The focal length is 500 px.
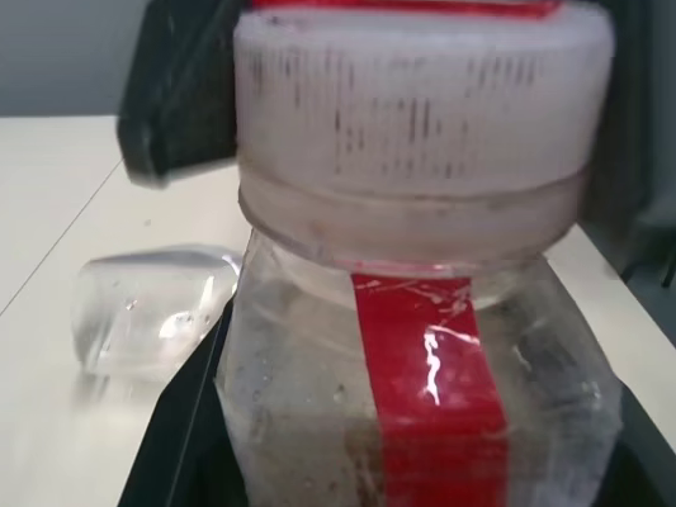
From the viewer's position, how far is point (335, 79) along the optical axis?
56mm

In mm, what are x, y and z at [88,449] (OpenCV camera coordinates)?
(-121, 95, 243)

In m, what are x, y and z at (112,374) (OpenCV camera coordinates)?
(-0.124, 0.067, 0.277)

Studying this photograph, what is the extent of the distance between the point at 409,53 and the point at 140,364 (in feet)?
0.866

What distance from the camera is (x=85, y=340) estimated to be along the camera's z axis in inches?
10.81

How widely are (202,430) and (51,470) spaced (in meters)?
0.225

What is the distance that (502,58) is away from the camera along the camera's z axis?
0.179 ft

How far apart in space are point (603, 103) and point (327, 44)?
32 mm

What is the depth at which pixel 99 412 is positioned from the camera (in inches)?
10.23

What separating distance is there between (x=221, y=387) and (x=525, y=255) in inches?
1.60

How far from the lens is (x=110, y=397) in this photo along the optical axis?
268 millimetres

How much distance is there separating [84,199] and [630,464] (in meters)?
0.473

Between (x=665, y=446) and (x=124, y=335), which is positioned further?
(x=124, y=335)

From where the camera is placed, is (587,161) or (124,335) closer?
(587,161)

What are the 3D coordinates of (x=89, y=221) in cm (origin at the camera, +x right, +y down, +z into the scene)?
(-20.8, -2.7, 41.8)

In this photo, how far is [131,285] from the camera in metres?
0.280

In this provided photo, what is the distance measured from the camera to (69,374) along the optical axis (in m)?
0.281

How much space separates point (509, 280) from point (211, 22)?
0.151 ft

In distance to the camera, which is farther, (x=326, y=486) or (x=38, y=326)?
(x=38, y=326)

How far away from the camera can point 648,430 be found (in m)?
0.065

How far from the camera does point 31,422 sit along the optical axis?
257mm
